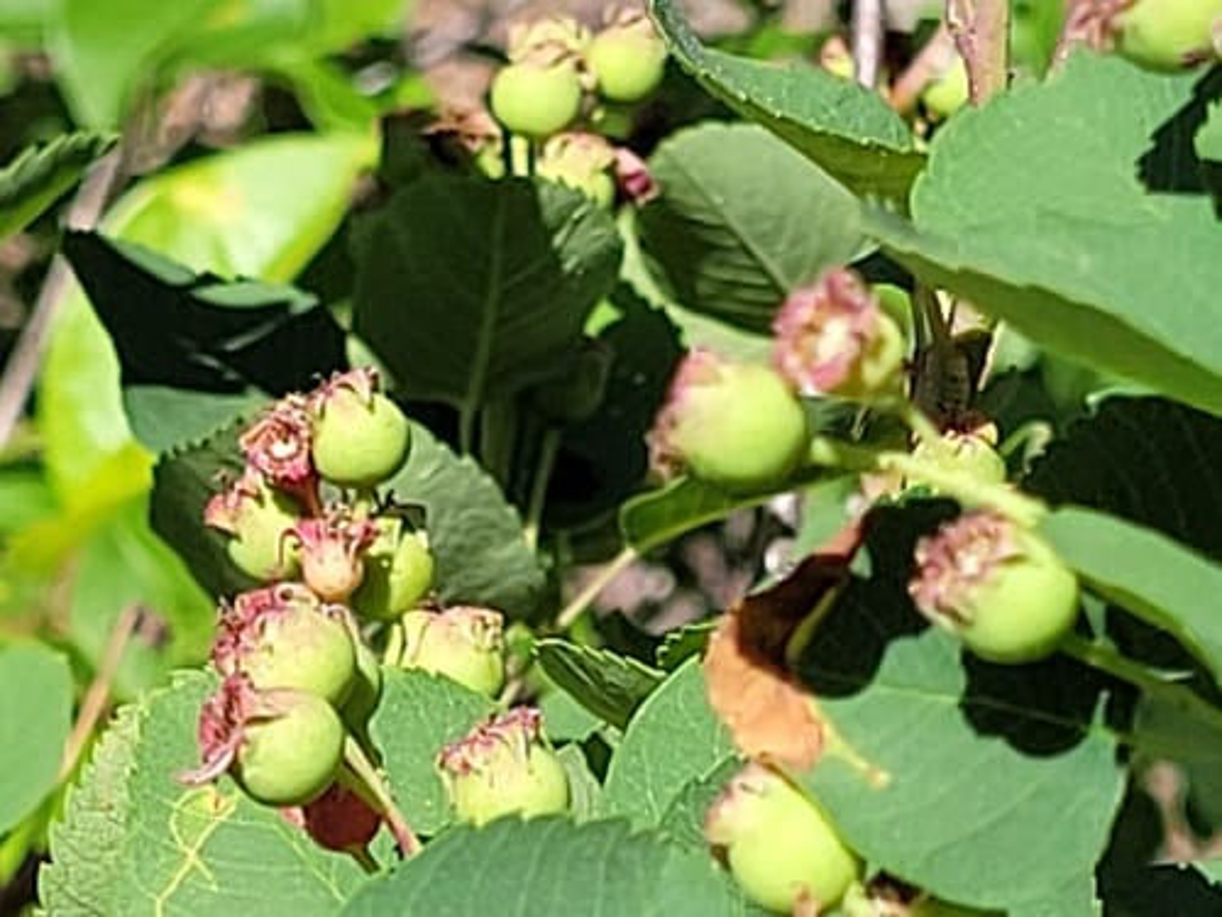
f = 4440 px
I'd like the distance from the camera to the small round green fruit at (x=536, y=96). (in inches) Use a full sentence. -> The small round green fruit at (x=536, y=96) sits 14.9 in from the camera.
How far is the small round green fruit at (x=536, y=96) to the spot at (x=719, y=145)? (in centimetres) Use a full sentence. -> Taking depth into account, the small round green fruit at (x=536, y=96) and the spot at (x=719, y=145) are 2.0 cm apart.
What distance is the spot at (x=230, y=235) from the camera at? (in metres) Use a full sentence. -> In this image, the depth of the spot at (x=230, y=235) is roughly 0.528 m.
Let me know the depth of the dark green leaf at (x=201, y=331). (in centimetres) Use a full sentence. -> The distance between the lens and the dark green leaf at (x=201, y=331) is 39.1 cm.
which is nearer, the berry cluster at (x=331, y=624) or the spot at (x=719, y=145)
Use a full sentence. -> Weighing the berry cluster at (x=331, y=624) against the spot at (x=719, y=145) for camera distance, the nearer is the berry cluster at (x=331, y=624).
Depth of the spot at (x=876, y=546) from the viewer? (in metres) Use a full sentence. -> The range from the camera to the spot at (x=876, y=546) is 0.256 m.
